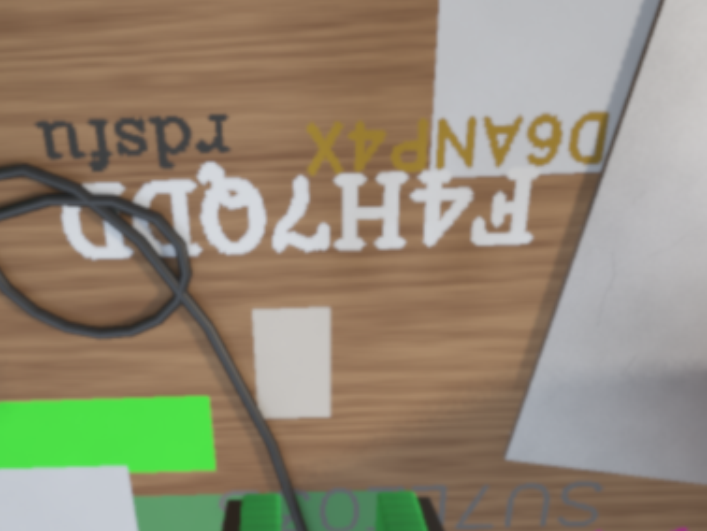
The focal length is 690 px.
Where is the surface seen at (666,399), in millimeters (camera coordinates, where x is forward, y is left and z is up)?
(204, -87, -38)

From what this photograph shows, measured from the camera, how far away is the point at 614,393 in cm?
20.2

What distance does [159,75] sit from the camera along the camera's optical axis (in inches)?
6.35

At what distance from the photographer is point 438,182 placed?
0.178 meters

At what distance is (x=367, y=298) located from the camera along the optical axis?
18.7 cm

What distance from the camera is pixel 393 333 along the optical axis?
0.191 meters

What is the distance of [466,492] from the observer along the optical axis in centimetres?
21.3

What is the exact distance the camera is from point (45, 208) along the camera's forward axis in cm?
16.7

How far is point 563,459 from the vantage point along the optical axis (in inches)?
8.21

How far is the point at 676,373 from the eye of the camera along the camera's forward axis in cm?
20.1

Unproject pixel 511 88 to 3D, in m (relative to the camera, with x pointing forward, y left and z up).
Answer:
(0.171, -0.036, 0.041)

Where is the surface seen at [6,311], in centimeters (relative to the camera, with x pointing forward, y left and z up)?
(17.8, 9.4, -1.2)
